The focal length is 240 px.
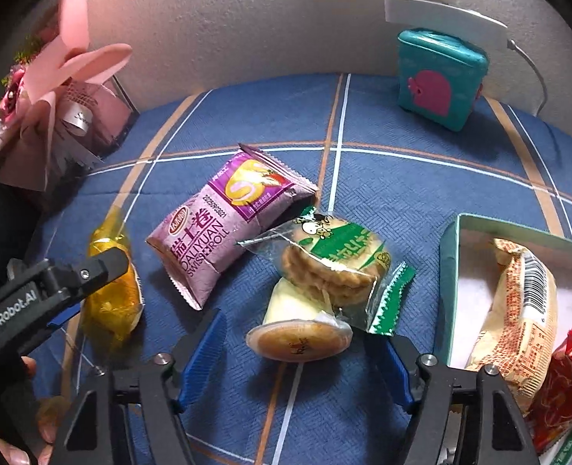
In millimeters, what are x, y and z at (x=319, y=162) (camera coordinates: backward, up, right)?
(-173, 54, 26)

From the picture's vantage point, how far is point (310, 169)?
0.564 feet

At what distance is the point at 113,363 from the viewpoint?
0.428ft

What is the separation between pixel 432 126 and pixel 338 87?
0.115 meters

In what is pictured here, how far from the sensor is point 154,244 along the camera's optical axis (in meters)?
0.139

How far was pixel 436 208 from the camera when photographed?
136 millimetres

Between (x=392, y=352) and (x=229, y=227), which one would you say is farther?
(x=229, y=227)

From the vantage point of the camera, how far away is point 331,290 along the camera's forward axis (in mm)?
94

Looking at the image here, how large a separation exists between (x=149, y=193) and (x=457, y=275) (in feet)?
0.845

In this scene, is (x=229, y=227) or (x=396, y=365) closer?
(x=396, y=365)

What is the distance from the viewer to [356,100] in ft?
0.684

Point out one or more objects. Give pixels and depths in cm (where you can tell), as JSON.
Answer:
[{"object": "red packet", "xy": [565, 392]}, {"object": "green cookie packet", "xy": [335, 262], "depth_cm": 9.4}, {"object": "orange-printed packet", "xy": [519, 308]}, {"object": "teal box", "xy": [438, 78], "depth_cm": 13.5}, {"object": "purple Swiss roll packet", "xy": [227, 231], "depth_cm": 12.9}, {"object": "green tray", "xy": [452, 285], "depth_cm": 8.9}]

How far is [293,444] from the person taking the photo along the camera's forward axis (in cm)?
8.9

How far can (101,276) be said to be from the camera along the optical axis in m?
0.101

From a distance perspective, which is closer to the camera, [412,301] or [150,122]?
[412,301]

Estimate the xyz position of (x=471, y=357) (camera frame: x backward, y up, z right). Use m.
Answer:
(-0.084, -0.065, 0.100)

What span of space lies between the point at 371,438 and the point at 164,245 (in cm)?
16.4

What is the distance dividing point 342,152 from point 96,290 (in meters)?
0.193
